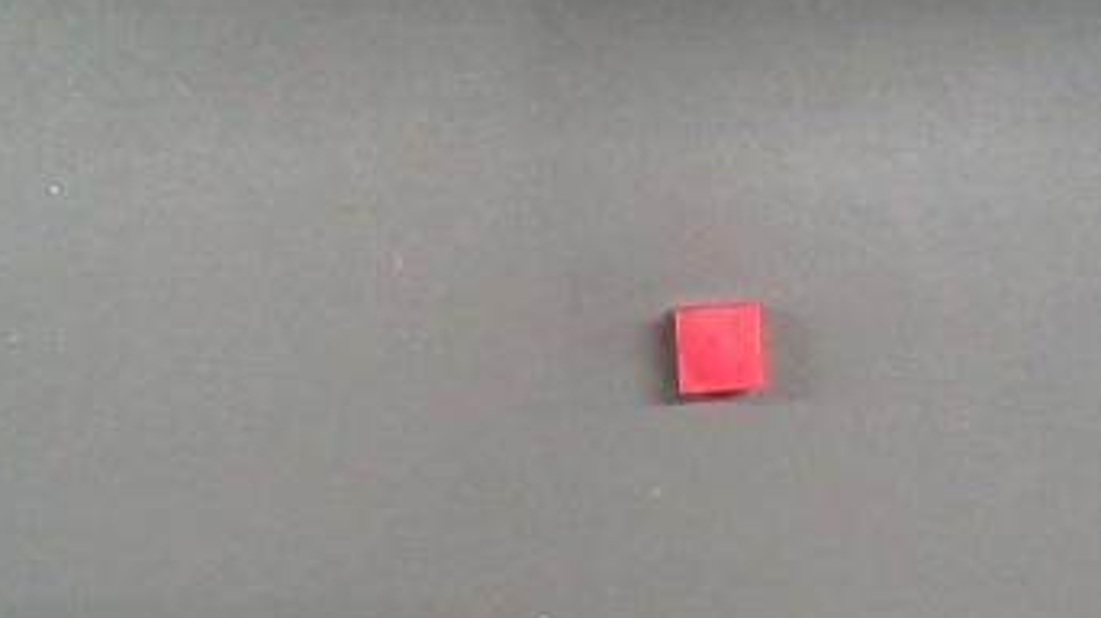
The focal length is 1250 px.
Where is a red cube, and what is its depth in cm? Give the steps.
Pixel: (716, 336)
Endpoints: (716, 303), (722, 393)
Size in the image = √((722 − 716)² + (393 − 303)²) = 90 px
Physical size ≈ 3.8 cm
Depth = focal length × physical size / size in the image = 1250 × 3.8 / 90 = 52.8 cm
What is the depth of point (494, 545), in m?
0.57
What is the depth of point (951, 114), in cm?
54.2
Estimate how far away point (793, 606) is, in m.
0.58
